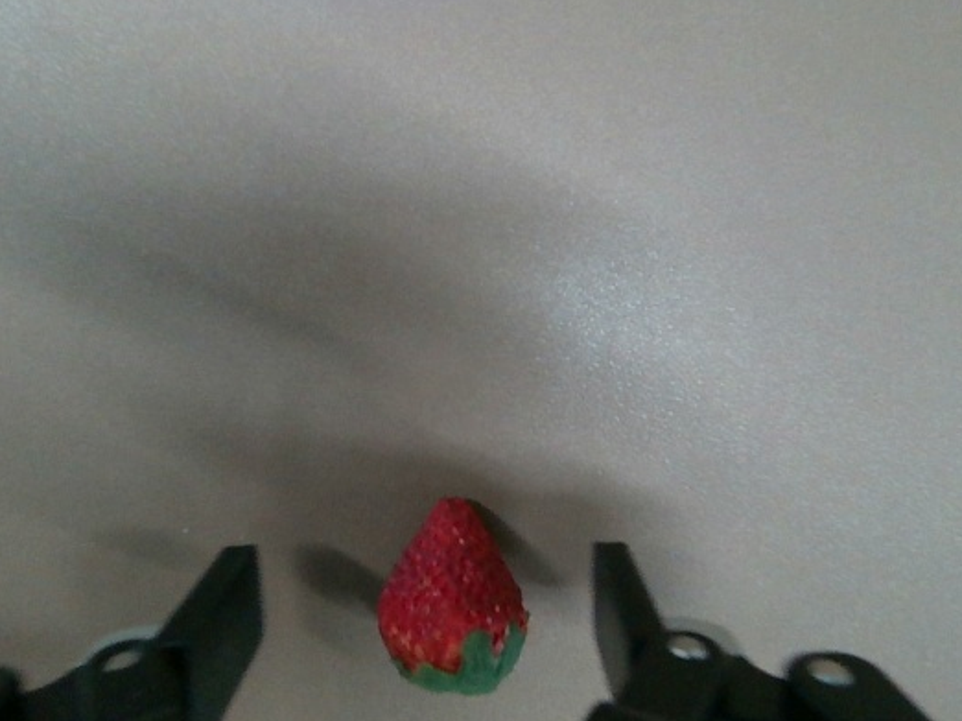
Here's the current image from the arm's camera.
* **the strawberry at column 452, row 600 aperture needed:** 3.0 centimetres
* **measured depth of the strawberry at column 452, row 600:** 14.3 centimetres
